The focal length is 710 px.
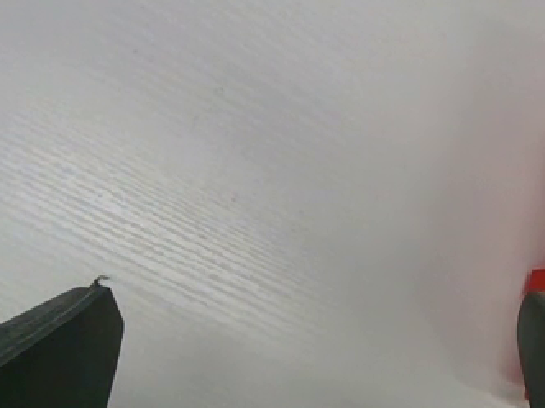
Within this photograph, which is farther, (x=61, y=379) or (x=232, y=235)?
(x=232, y=235)

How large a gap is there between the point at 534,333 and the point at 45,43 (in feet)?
0.825

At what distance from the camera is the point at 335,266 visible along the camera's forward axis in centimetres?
32.6

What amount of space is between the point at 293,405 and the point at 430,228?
4.17 inches

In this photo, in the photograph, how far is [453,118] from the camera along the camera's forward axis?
0.351 meters

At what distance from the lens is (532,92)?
36.3 cm

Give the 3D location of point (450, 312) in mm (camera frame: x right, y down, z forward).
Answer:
(86, 52, 335)

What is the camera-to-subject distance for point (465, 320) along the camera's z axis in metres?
0.336

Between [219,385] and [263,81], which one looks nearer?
[219,385]

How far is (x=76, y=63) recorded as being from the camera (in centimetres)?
31.5

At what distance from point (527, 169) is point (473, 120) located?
38mm

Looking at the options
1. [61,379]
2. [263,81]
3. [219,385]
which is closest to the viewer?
[61,379]

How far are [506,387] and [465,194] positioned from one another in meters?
0.097

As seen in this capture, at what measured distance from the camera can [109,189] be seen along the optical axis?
1.016 ft

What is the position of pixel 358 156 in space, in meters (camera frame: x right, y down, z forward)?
(0.042, -0.022, 0.337)

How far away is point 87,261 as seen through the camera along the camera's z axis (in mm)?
304

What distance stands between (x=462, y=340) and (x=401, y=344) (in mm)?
32

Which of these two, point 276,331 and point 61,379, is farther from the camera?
point 276,331

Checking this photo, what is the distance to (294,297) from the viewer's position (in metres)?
0.320

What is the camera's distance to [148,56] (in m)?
0.323

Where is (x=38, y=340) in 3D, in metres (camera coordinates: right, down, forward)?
(-0.036, 0.021, 0.114)

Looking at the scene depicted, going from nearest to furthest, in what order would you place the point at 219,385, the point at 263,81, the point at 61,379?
the point at 61,379 → the point at 219,385 → the point at 263,81

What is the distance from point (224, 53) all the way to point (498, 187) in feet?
0.490
